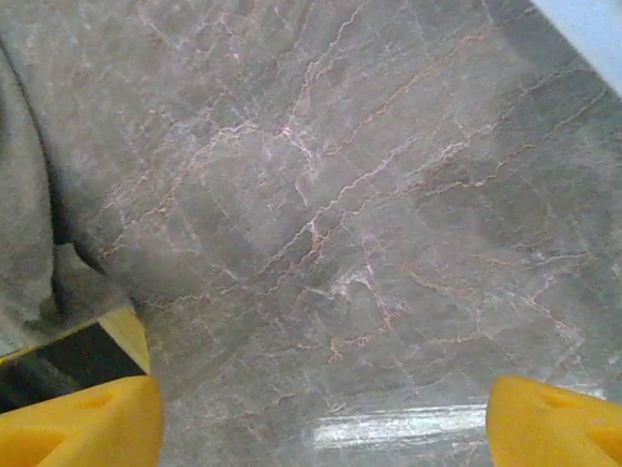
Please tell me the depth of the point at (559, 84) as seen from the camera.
16.9 cm
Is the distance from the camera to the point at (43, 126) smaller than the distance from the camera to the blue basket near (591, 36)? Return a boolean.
False
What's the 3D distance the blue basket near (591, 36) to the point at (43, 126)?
28.2 cm
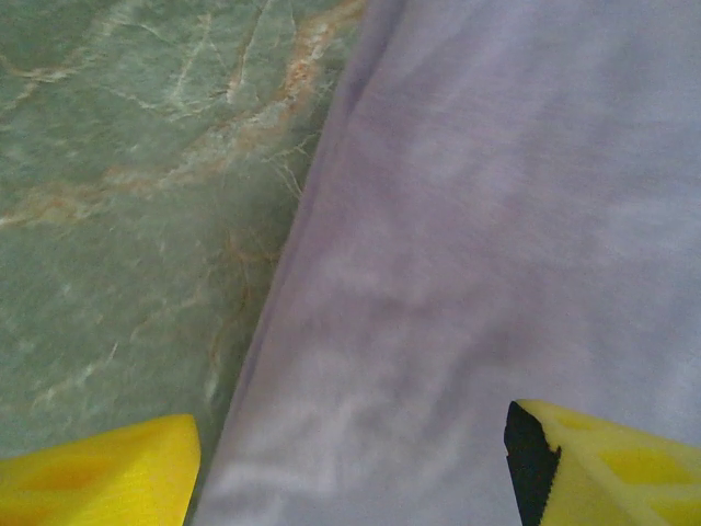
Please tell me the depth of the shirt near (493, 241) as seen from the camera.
11.7 cm
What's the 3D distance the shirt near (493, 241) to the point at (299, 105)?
6.2 cm
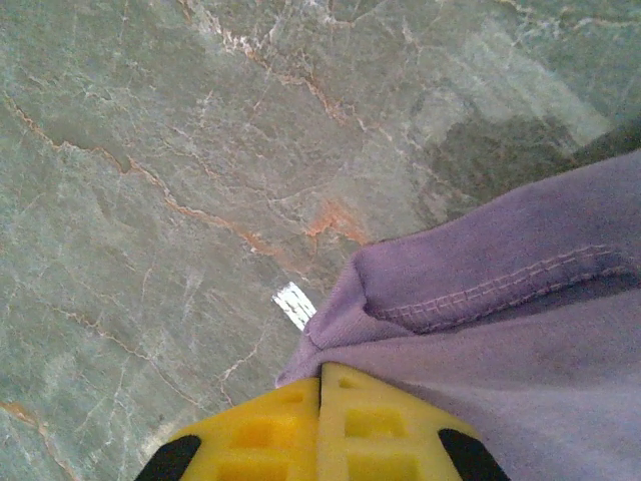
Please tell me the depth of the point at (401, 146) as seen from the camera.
8.8 cm
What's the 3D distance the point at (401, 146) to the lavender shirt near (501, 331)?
4.5 cm
